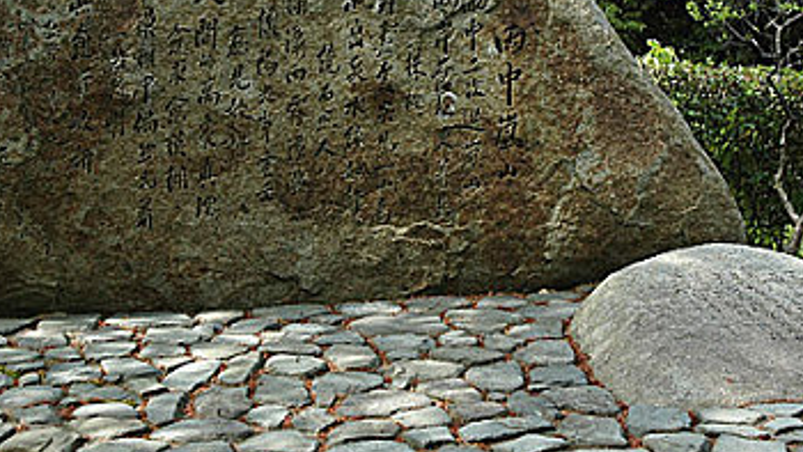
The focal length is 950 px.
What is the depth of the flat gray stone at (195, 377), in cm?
430.1
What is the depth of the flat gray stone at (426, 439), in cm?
356.4
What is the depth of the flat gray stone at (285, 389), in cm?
409.8
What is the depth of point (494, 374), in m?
4.328
